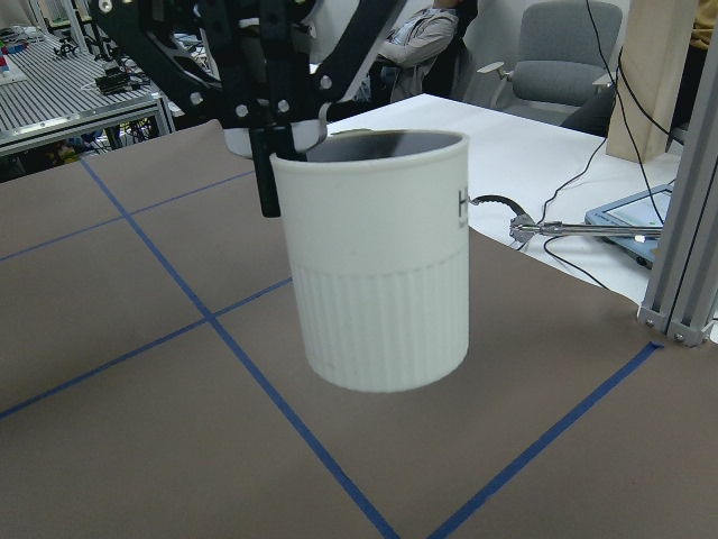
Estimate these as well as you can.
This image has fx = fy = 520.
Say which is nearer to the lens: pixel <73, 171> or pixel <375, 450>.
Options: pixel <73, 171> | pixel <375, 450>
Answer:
pixel <375, 450>
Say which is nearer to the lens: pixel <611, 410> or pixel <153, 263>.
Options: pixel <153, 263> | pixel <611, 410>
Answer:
pixel <611, 410>
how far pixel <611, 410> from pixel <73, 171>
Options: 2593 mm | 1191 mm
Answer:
1191 mm
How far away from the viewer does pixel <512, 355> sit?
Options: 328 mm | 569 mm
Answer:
569 mm
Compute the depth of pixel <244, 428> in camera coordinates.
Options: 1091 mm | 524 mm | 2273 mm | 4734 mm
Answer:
524 mm
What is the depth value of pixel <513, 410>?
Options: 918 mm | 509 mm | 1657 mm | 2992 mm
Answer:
509 mm
